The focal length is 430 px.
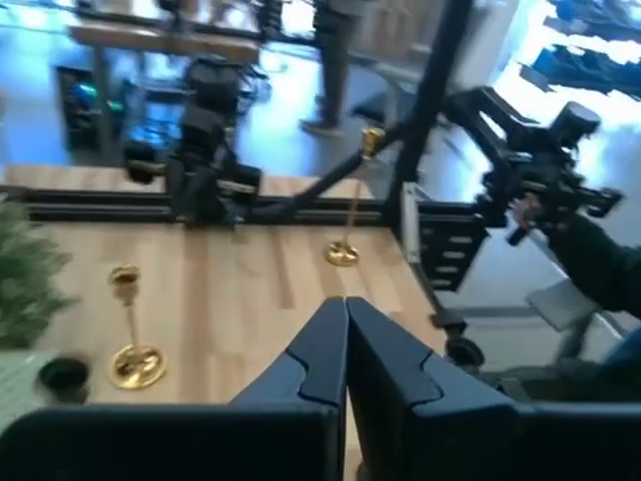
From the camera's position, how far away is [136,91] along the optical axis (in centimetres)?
279.8

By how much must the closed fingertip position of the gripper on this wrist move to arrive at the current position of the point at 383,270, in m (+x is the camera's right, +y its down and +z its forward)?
(0.112, 0.037, 0.709)

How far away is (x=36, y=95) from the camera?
3.023 m

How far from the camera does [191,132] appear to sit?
0.575 metres

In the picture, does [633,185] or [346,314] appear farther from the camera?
[633,185]

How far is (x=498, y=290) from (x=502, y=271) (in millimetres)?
179

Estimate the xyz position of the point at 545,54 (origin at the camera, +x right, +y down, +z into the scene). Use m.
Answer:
(2.090, -1.733, 4.070)

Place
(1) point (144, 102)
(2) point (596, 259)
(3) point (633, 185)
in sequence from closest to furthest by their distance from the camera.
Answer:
1. (2) point (596, 259)
2. (1) point (144, 102)
3. (3) point (633, 185)

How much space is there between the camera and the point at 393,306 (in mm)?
741

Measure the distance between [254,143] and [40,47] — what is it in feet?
8.514

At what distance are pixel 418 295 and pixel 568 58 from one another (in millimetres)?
4330

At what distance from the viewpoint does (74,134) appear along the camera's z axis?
266.4 centimetres

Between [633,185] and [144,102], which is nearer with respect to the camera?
[144,102]

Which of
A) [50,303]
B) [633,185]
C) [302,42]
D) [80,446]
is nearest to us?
[80,446]

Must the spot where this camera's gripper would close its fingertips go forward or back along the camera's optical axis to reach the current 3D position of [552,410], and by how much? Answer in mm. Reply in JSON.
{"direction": "back", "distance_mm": 74}

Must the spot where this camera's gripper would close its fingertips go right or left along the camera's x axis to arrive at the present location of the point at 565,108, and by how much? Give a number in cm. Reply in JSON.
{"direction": "right", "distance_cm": 41.6}

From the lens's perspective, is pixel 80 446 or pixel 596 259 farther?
pixel 596 259

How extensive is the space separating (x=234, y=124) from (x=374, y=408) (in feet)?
2.016

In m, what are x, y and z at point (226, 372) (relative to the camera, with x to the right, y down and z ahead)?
(-0.128, 0.179, 0.582)

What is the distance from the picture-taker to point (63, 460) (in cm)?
3.6

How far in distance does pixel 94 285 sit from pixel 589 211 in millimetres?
856

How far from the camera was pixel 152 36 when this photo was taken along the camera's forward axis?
77.13 inches

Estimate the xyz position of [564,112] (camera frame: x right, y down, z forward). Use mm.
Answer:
(420, -220, 757)

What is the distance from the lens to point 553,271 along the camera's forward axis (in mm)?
2437

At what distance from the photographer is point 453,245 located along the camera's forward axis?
99.2 cm

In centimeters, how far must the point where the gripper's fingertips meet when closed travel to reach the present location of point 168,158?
53.0

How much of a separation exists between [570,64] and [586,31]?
0.471 meters
